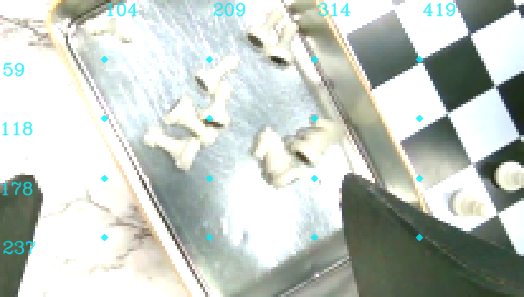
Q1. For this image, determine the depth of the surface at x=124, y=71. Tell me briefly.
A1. Looks like 26.5 centimetres.

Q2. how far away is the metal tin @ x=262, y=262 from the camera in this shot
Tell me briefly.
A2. Close to 28.6 centimetres.

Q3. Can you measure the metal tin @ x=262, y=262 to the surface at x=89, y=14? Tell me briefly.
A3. I'd say 16.3 centimetres.

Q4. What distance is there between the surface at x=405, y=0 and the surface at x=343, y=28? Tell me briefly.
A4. Somewhere around 3.8 centimetres.

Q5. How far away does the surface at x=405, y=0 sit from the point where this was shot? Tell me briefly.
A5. Roughly 27.7 centimetres.

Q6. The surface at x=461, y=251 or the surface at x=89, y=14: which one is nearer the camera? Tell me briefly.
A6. The surface at x=461, y=251 sits closer.

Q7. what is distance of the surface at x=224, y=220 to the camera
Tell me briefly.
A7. Roughly 28.0 centimetres from the viewpoint.

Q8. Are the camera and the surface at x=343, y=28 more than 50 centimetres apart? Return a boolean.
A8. False

